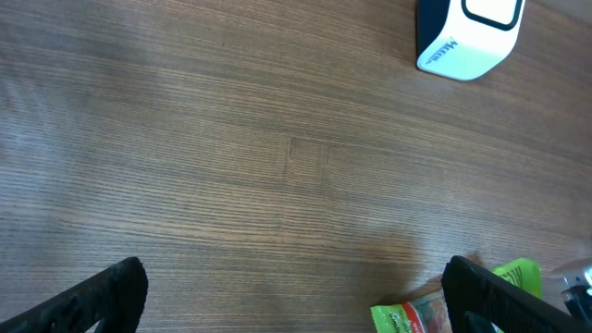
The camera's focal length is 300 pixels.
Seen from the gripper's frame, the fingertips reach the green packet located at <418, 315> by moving 0.105 meters to the right, 0.155 meters down and 0.104 meters forward.
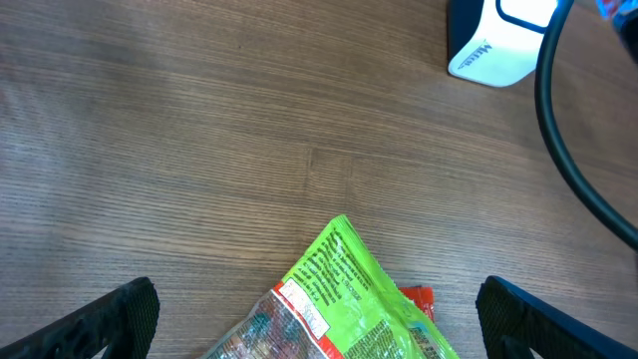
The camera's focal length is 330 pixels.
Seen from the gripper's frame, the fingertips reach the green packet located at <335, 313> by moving 0.011 meters to the right, 0.111 meters down and 0.091 meters forward.
